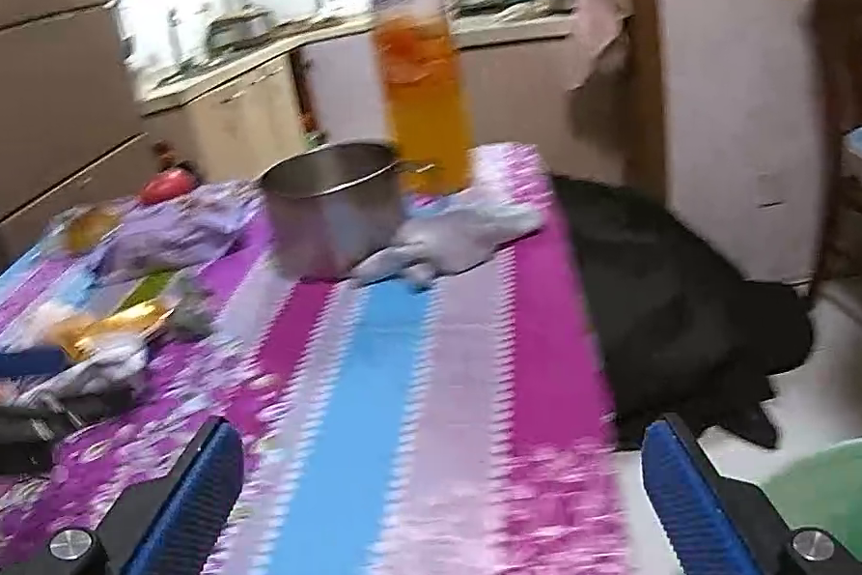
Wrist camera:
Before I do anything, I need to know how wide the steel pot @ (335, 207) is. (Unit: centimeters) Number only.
12.1
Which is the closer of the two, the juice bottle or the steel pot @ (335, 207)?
steel pot
